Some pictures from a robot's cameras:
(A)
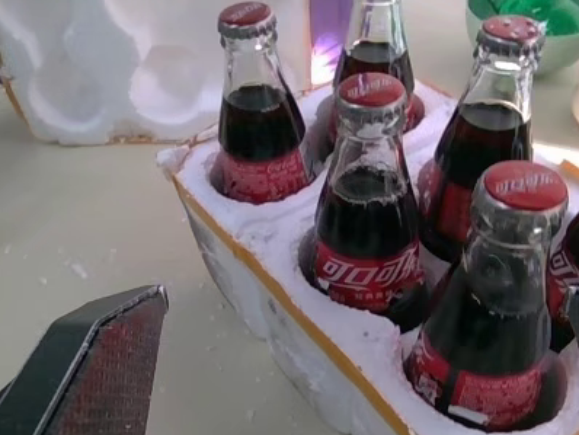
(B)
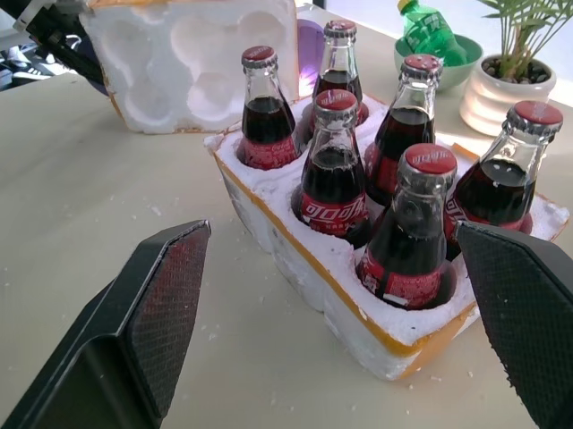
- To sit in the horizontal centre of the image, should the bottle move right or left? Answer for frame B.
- left
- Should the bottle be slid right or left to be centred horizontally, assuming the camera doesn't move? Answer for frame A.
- left
